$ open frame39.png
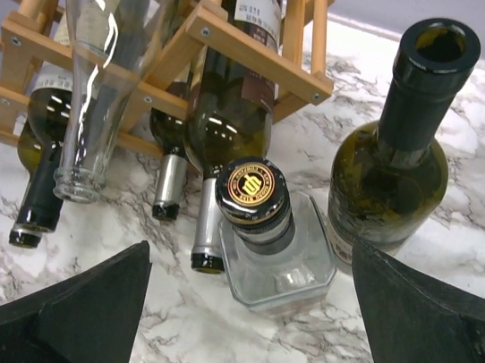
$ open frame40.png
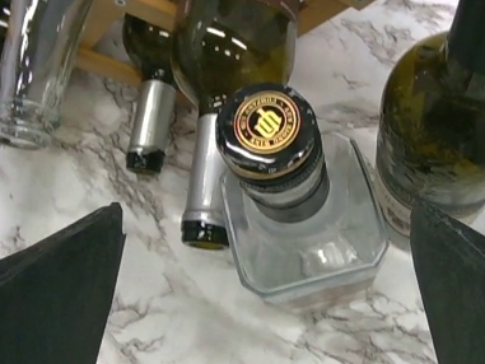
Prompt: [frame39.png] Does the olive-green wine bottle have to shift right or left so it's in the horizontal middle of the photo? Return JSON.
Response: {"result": "left"}

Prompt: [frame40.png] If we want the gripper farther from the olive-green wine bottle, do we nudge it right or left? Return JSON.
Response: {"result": "left"}

